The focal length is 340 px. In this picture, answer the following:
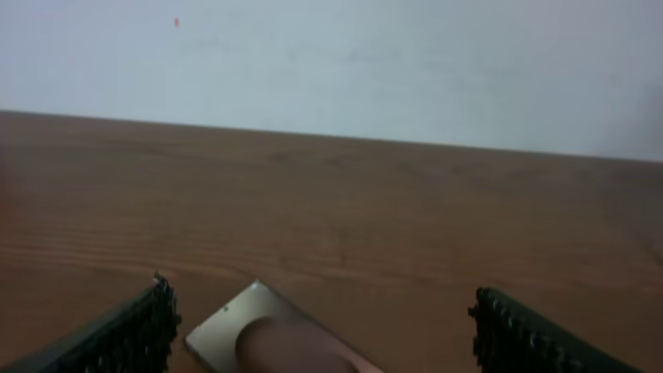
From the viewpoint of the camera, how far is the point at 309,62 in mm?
556

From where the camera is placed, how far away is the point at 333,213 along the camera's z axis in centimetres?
41.4

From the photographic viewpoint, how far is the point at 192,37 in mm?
528

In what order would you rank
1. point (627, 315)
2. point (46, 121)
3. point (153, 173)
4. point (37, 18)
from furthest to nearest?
point (46, 121) > point (37, 18) > point (153, 173) > point (627, 315)

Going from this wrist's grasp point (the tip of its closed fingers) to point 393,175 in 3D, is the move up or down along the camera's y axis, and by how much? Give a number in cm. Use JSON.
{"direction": "up", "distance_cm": 5.1}

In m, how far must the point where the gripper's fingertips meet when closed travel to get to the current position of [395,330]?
0.213

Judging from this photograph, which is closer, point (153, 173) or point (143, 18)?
point (153, 173)

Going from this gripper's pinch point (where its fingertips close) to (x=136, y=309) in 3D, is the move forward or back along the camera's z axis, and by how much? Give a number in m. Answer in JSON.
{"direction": "back", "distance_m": 0.017}

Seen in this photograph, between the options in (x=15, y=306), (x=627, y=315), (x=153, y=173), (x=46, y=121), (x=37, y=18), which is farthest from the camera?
(x=46, y=121)

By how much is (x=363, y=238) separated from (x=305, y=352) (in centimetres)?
15.3

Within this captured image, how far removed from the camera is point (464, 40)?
0.553 metres

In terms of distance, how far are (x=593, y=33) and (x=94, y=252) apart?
776mm

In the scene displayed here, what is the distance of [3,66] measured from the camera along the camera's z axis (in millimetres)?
532

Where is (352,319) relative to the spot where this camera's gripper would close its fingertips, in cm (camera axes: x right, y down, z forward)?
(1.7, 8.0, 19.2)

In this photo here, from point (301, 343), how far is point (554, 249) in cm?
32.6

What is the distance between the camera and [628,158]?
2.266ft

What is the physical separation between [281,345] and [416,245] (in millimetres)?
193

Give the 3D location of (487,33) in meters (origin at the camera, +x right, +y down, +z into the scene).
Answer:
(0.252, -0.252, 0.550)

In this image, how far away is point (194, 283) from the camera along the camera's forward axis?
30.1 cm

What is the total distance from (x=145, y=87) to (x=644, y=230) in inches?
30.95

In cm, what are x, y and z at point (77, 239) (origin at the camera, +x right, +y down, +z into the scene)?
(-25.5, 5.3, 33.0)

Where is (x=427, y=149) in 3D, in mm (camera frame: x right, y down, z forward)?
(170, -68, 614)

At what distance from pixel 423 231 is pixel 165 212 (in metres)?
0.300

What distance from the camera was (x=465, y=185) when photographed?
0.512 metres

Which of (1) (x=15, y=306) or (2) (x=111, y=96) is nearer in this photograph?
(1) (x=15, y=306)

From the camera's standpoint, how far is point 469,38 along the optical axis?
21.72 inches
